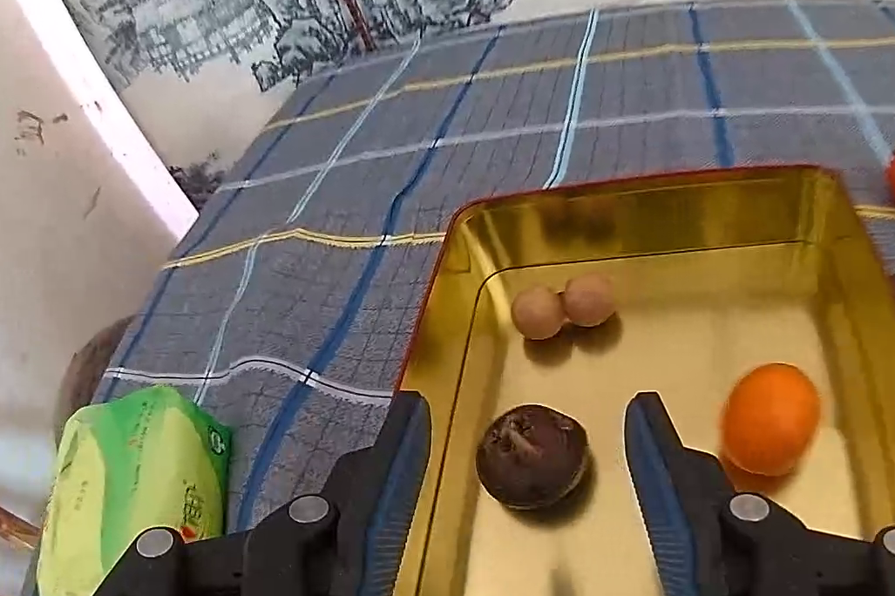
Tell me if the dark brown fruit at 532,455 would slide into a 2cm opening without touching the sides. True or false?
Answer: false
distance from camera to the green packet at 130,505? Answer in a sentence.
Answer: The distance between the lens and the green packet at 130,505 is 16.3cm.
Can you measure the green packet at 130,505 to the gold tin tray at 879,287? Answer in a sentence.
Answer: In the real scene, the green packet at 130,505 and the gold tin tray at 879,287 are separated by 30.8cm, point to point.
